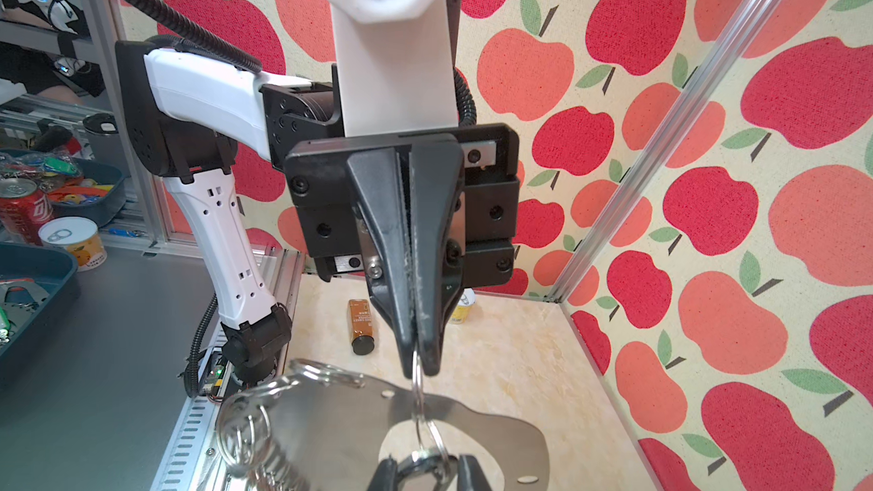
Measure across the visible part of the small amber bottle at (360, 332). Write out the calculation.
Physical size ≈ 11.0 cm
Edge pixels: (357, 299), (363, 355)
Apparent size = √((363 − 357)² + (355 − 299)²) = 56 px
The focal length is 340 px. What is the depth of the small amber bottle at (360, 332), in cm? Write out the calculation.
Distance = focal length × physical size / apparent size = 340 × 11.0 / 56 = 66.8 cm
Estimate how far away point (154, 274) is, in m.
0.67
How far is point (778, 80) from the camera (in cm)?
58.4
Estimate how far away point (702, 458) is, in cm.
62.4
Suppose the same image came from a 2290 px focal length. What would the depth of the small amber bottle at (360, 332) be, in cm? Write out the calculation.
Distance = focal length × physical size / apparent size = 2290 × 11.0 / 56 = 449.8 cm
